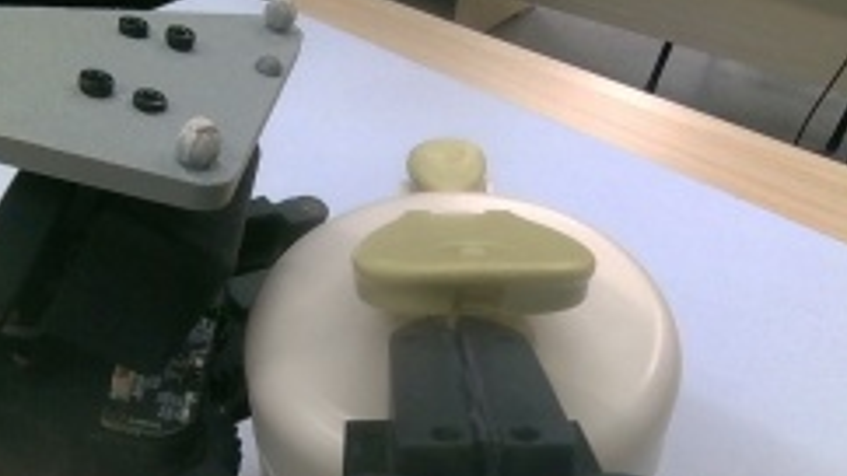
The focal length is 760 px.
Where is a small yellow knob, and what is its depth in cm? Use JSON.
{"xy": [446, 162], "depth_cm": 17.2}
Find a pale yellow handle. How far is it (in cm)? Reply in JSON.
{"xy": [477, 260], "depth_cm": 9.7}
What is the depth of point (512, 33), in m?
1.955
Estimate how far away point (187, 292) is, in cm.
10.4
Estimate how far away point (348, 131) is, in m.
0.398
